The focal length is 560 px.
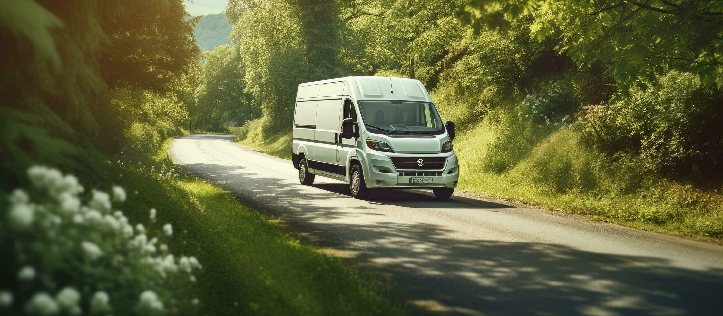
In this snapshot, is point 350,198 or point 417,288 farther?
point 350,198

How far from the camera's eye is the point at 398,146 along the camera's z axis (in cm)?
1252

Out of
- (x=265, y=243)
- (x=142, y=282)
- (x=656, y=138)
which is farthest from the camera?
(x=656, y=138)

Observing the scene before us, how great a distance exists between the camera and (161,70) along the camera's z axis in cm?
1577

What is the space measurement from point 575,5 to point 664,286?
7.52 meters

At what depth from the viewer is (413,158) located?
12.5 metres

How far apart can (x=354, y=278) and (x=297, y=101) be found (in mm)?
12578

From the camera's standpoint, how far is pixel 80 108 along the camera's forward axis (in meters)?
5.68

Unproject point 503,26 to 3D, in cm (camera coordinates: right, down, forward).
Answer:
(177, -165, 705)

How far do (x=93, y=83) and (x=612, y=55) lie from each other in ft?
34.1

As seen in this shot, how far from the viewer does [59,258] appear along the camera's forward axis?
272cm

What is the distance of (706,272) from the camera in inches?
250

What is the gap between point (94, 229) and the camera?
3113mm

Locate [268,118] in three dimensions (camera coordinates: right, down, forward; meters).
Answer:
(-7.54, -3.19, 45.94)

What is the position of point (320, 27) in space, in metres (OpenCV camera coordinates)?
(-2.63, -8.32, 35.88)

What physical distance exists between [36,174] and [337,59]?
34.8 m

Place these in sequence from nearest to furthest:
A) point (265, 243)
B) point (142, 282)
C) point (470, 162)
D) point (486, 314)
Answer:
point (142, 282) < point (486, 314) < point (265, 243) < point (470, 162)

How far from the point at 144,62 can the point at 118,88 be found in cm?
104

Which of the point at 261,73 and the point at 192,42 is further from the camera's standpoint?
the point at 261,73

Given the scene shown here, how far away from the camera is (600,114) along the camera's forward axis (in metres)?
14.6

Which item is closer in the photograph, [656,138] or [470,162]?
[656,138]

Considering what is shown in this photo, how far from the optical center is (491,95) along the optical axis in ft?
73.7

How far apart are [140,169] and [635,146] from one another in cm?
1104
